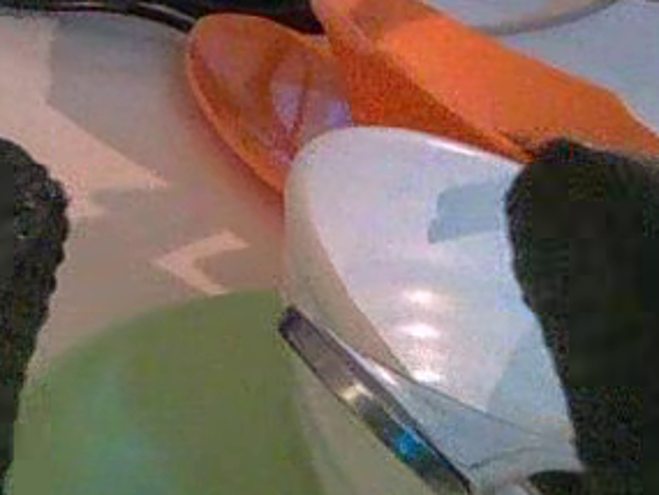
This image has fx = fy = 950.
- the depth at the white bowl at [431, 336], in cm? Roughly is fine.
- roughly 21 cm
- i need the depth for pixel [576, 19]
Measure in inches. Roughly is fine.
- roughly 21 in
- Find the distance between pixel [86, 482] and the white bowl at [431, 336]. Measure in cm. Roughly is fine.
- roughly 9 cm
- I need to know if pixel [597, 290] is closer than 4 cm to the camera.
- no
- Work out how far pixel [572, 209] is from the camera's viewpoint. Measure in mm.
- roughly 95 mm
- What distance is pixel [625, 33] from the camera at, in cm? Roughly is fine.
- roughly 55 cm
